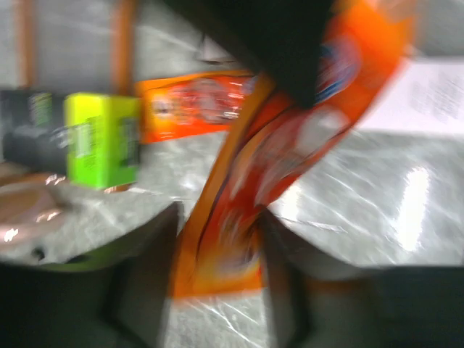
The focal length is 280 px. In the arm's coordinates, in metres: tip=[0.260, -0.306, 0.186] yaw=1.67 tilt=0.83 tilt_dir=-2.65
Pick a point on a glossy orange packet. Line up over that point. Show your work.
Glossy orange packet: pixel (276, 141)
Where the gripper would land: (219, 209)
Error right in the picture ≈ 0.032 m
Error up in the picture ≈ 0.036 m
Picture right, in the arm's axes = (cos(yaw), sin(yaw)) = (cos(1.67), sin(1.67)) = (-0.099, 0.995)
Picture up, in the arm's axes = (-sin(yaw), cos(yaw)) = (-0.995, -0.099)
Move = error right × picture right + error up × picture up = 0.032 × (-0.099, 0.995) + 0.036 × (-0.995, -0.099) = (-0.039, 0.028) m
New position = tip + move = (0.260, -0.306) + (-0.039, 0.028) = (0.221, -0.278) m
Distance to move = √((-0.039)² + 0.028²) = 0.048 m
Lined up to begin with (within 0.02 m)? 0.048 ≥ 0.02, so no
